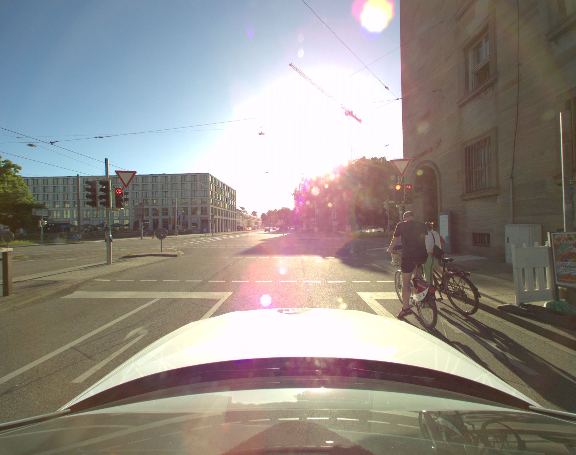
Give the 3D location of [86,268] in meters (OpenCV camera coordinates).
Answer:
(-7.72, 1.58, 8.10)

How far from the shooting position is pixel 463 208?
31.2 ft

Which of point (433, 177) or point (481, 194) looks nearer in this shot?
point (481, 194)

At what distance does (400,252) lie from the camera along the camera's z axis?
3709 millimetres

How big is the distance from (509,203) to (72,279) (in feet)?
47.4

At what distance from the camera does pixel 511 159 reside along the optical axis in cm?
736

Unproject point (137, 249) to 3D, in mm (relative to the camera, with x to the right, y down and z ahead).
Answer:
(-12231, 1800, 17002)

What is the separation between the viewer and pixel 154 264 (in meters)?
9.22

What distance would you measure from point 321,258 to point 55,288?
9.25 metres

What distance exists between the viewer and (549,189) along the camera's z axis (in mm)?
6256

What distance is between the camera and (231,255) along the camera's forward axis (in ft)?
40.3

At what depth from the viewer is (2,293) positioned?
5042 mm

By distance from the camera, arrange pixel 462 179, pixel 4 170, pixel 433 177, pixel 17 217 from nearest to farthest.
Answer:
pixel 462 179 < pixel 433 177 < pixel 17 217 < pixel 4 170

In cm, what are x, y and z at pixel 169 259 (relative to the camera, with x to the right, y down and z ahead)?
(-599, 160, 1052)

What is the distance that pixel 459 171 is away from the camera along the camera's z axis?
9666mm

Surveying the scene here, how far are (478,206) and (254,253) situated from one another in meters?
11.0

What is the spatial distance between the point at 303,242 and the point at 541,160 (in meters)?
16.4

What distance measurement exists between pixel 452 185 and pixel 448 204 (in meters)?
0.92

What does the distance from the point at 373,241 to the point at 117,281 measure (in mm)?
18859

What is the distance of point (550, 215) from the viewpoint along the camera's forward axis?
6254 mm

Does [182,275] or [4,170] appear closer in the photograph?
[182,275]

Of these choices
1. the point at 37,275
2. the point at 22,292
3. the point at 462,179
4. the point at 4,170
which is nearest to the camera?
the point at 22,292

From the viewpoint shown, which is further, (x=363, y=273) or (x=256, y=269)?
(x=256, y=269)
